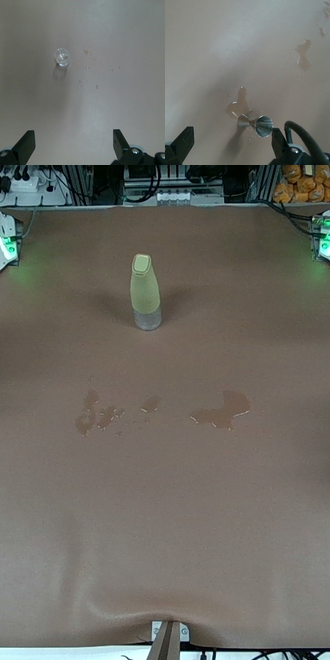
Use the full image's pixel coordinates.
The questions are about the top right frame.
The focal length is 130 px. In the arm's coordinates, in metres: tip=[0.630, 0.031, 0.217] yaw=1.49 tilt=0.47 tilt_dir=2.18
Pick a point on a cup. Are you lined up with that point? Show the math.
Cup: pixel (258, 123)
Going straight down, the gripper lands at: (209, 122)
Offset right in the picture ~ 0.103 m
Offset up in the picture ~ -0.003 m
Picture right, in the arm's axes = (cos(yaw), sin(yaw)) = (cos(1.49), sin(1.49)) = (0.081, 0.997)
Picture up, in the arm's axes = (-sin(yaw), cos(yaw)) = (-0.997, 0.081)
Move = offset right * picture right + offset up * picture up = 0.103 * (0.081, 0.997) + (-0.003) * (-0.997, 0.081) = (0.011, 0.102) m
New position = tip + move = (0.630, 0.031) + (0.011, 0.102) = (0.641, 0.133) m
Distance to move = sqrt(0.011**2 + 0.102**2) = 0.103 m
Lined up (within 0.02 m)? 0.103 >= 0.02, so no
